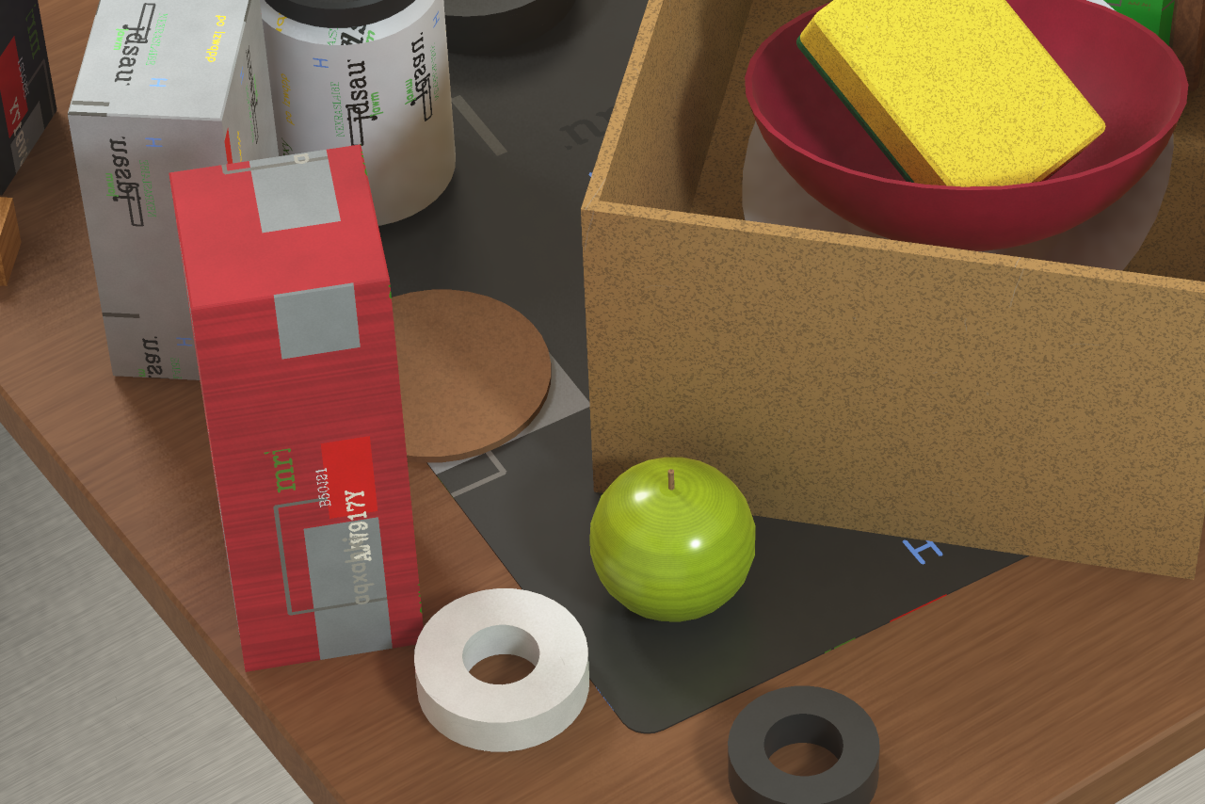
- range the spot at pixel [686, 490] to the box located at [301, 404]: 0.18 metres
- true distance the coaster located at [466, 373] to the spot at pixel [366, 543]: 0.17 metres
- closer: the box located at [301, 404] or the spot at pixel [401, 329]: The box located at [301, 404]
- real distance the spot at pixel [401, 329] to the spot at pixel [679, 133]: 0.15 metres
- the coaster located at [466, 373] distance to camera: 1.75 metres
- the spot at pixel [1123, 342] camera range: 1.57 metres
